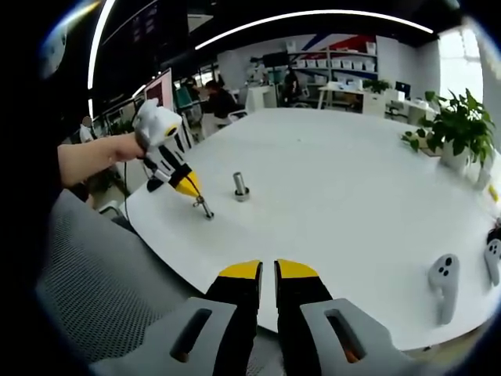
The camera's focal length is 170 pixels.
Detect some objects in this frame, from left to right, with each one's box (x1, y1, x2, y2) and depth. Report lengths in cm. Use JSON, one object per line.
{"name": "white desk", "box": [128, 109, 501, 350], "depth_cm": 35.8}
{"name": "white storage bin", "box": [286, 41, 297, 53], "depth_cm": 405.1}
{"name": "white storage bin", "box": [315, 75, 327, 85], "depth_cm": 441.0}
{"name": "white storage bin", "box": [316, 59, 327, 68], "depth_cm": 396.4}
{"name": "white storage bin", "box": [331, 59, 341, 69], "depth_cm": 373.0}
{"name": "white storage bin", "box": [341, 60, 352, 70], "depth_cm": 357.9}
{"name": "green potted plant", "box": [363, 80, 391, 94], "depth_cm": 221.2}
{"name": "white storage bin", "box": [365, 60, 375, 72], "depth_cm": 316.2}

